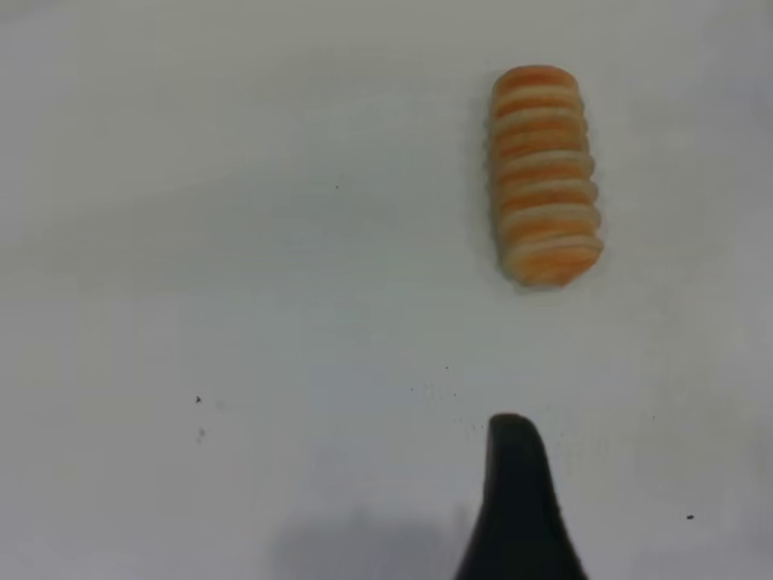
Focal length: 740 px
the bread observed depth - 45.3 centimeters
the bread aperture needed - 6.6 centimeters
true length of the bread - 14.7 centimeters
